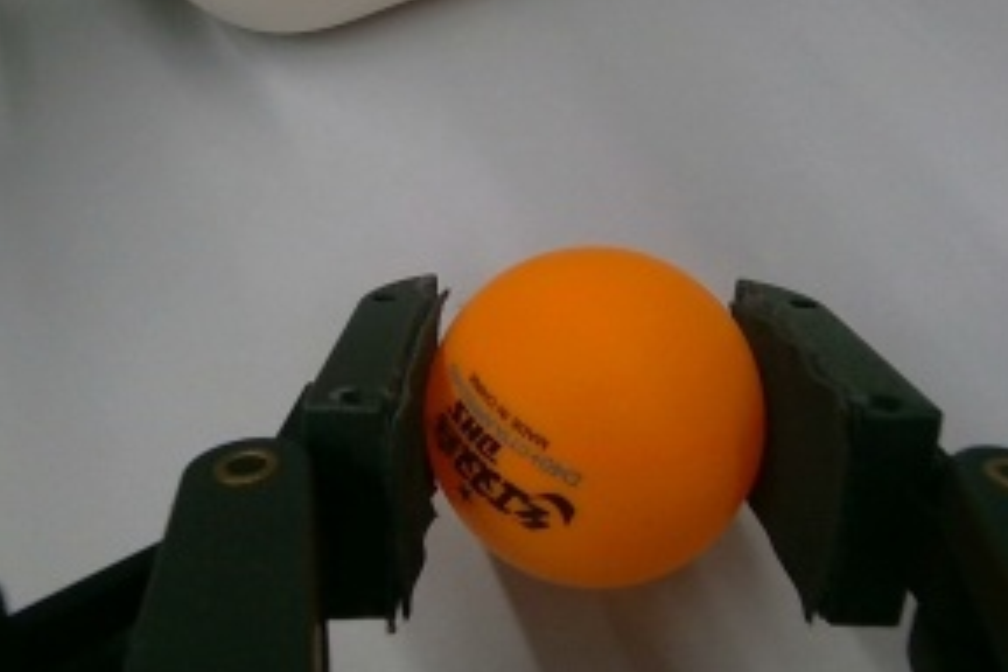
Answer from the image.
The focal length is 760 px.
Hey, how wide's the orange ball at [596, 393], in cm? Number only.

3

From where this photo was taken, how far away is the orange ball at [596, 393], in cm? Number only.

6

